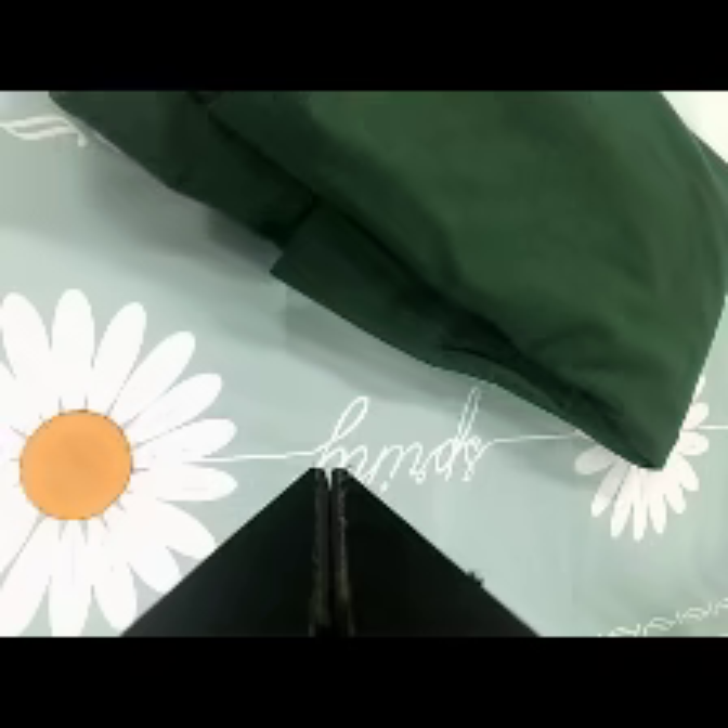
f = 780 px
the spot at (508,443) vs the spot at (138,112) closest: the spot at (138,112)
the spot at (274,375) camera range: 31.0 cm
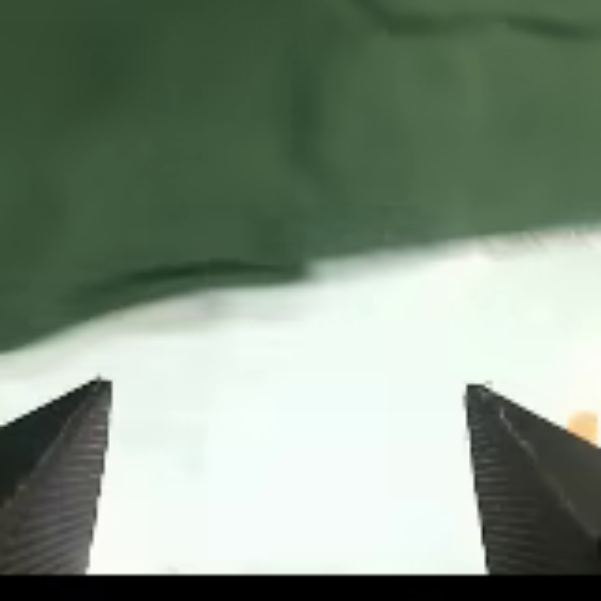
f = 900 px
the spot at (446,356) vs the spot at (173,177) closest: the spot at (173,177)
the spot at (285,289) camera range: 32.5 cm
